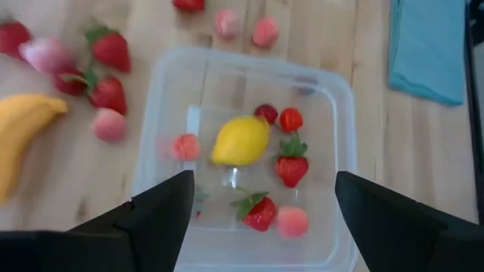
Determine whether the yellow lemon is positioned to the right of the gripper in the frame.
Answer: no
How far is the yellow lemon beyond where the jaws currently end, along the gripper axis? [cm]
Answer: 10.7 centimeters
